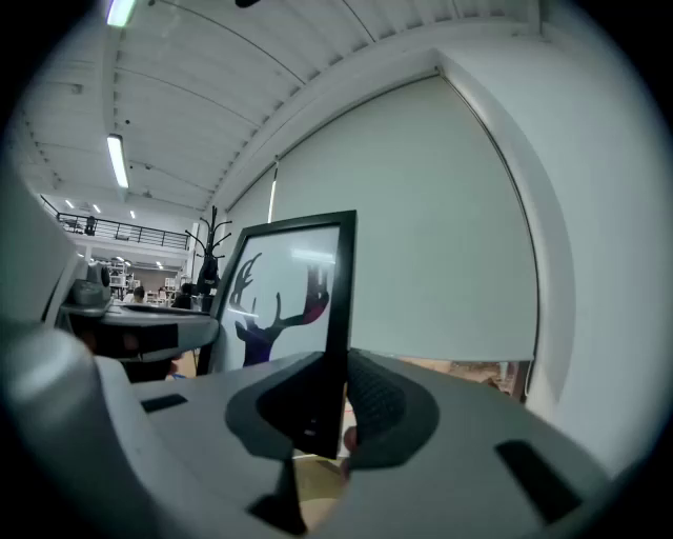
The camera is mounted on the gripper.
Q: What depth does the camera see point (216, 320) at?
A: 0.141 metres or so.
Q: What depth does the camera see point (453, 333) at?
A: 0.536 metres or so.
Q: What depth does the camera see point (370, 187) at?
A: 0.842 metres or so.
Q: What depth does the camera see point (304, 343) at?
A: 0.120 metres or so.
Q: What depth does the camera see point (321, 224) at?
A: 0.152 metres or so.
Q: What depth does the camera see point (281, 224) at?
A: 0.163 metres or so.
